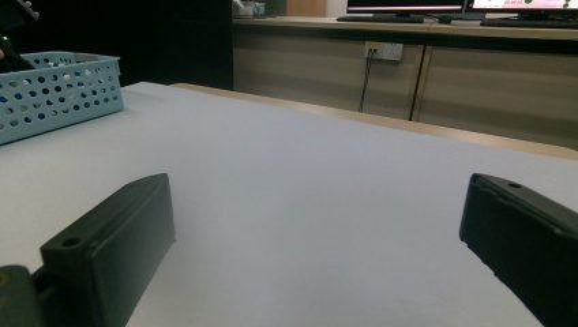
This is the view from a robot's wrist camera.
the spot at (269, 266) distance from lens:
8 in.
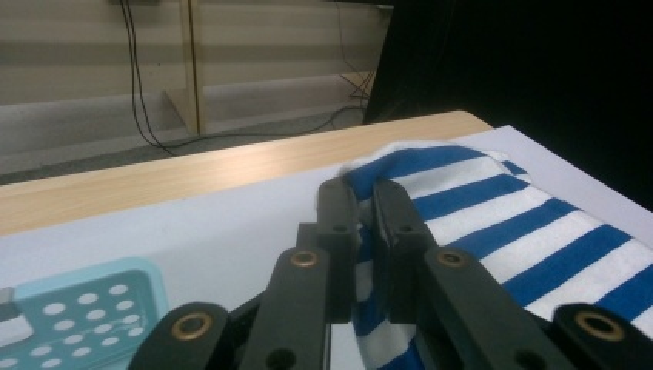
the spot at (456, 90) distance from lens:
56 in.
